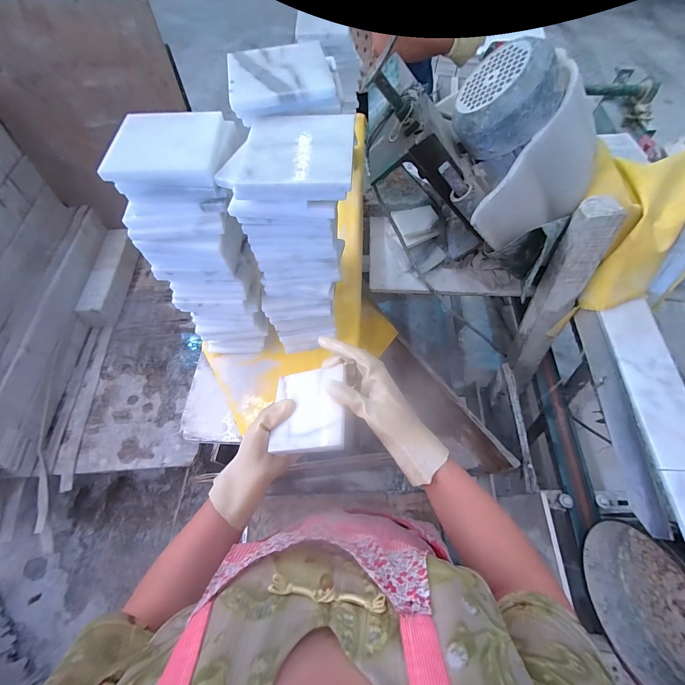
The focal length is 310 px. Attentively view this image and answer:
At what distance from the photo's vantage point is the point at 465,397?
45.89 inches

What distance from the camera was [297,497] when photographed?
117.5cm

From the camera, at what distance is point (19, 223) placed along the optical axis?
3.762ft

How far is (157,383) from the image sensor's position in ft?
3.81

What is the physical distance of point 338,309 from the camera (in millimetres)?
635

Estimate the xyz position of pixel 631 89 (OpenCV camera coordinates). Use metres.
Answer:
(1.234, -1.079, 1.315)

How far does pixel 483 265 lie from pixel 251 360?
571 mm

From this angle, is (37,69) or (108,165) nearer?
(108,165)

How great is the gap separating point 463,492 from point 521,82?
0.55 meters

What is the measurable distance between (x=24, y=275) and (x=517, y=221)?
1.60 metres

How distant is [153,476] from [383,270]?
1.21 m

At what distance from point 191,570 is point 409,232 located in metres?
0.76

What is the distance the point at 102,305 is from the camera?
4.114 feet

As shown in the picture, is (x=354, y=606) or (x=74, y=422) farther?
(x=74, y=422)

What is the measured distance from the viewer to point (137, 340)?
1.26m

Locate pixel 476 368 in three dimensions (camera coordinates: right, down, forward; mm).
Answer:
(606, 120, 1396)

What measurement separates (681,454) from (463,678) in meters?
0.63

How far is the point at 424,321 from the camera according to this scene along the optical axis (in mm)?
1551

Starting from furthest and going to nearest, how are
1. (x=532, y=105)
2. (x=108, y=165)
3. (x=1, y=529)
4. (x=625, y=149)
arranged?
(x=1, y=529)
(x=625, y=149)
(x=532, y=105)
(x=108, y=165)

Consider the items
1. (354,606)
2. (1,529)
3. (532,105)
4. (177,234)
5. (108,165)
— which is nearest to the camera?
(354,606)

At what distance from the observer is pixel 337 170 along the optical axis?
26.2 centimetres

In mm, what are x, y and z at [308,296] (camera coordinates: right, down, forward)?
(-49, -66, 443)

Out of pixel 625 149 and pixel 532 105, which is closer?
pixel 532 105
